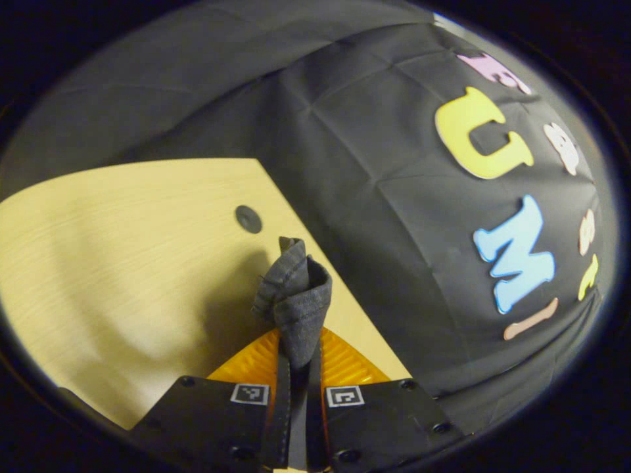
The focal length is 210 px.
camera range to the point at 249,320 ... 0.253 metres
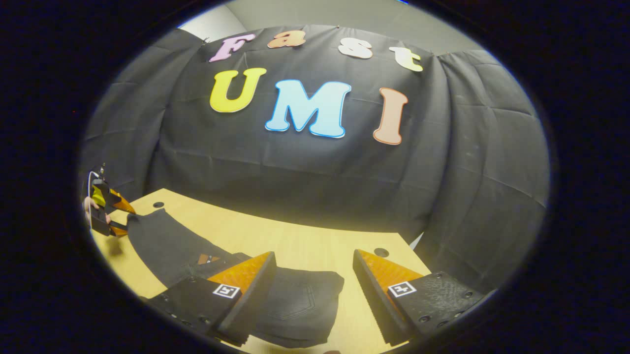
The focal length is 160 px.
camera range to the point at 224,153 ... 0.644 metres
